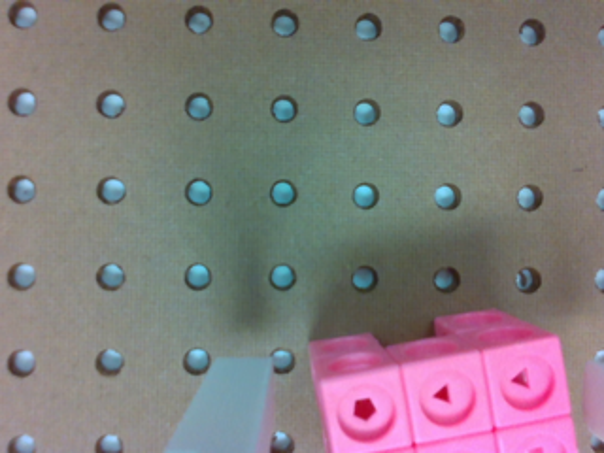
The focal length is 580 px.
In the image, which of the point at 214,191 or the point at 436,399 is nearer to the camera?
the point at 436,399

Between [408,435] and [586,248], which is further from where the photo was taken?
[586,248]

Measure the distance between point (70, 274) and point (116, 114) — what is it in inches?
1.94

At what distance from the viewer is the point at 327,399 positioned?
0.138m

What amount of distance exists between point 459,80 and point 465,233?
0.047 m

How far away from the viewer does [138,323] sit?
173mm

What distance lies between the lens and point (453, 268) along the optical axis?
0.179 m

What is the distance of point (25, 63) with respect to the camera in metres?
0.170

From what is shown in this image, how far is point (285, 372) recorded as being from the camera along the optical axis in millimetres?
177

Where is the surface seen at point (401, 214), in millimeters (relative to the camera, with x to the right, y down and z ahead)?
(30, -3, 177)

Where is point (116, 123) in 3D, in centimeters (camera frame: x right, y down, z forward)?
(-5.5, -3.0, 17.1)

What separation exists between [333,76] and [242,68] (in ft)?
0.089

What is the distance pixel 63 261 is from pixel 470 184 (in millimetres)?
124

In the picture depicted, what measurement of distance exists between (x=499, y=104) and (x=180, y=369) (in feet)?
0.413

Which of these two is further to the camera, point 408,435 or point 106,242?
point 106,242

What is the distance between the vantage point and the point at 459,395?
0.462ft

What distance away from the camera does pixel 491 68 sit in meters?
0.179

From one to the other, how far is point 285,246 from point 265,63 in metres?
0.055

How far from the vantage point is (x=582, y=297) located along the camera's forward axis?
0.597ft

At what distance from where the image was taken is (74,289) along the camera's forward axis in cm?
17.1

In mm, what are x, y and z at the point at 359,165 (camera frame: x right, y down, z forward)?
(17, -18, 176)
